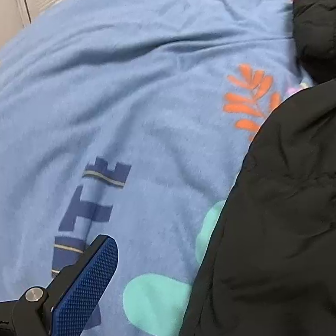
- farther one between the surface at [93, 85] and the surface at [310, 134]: The surface at [93, 85].
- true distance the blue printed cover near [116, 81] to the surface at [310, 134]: 0.222 m.
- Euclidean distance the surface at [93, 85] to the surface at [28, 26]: 0.286 m.
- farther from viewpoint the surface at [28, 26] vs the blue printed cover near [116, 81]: The surface at [28, 26].
